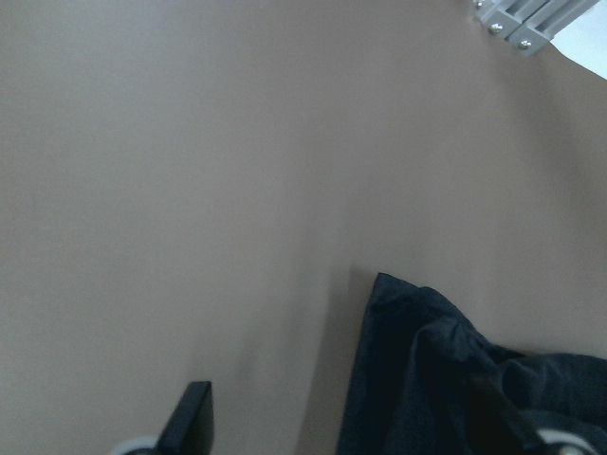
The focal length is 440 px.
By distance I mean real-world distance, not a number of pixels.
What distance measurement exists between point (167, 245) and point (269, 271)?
50mm

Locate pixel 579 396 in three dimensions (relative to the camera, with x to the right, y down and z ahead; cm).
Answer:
(15.9, 9.7, 25.4)

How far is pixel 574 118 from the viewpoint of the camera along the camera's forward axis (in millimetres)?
329

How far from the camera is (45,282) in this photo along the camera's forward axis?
181 millimetres

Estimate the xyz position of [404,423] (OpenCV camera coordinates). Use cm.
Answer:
(4.9, 9.4, 21.4)

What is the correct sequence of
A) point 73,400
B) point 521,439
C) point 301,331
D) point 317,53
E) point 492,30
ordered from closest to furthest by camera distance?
point 521,439
point 73,400
point 301,331
point 317,53
point 492,30

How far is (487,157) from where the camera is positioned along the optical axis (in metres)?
0.290

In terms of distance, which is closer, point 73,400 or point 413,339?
point 73,400

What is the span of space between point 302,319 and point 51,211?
0.122 m

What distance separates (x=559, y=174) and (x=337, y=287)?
0.196 metres

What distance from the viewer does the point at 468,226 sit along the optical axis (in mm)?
275

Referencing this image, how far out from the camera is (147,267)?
19.7 cm

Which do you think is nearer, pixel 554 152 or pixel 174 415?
pixel 174 415

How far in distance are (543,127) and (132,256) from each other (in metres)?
0.288

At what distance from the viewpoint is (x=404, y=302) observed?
0.235m

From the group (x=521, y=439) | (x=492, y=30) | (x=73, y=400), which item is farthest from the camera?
(x=492, y=30)

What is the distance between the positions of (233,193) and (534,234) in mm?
203

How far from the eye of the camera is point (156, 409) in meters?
0.183

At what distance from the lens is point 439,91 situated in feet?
0.936

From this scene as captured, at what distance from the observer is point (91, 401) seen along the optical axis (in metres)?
0.176

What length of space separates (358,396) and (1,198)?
18.3 cm

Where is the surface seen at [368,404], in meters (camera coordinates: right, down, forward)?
(0.031, 0.085, 0.215)

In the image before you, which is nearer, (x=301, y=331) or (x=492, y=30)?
(x=301, y=331)
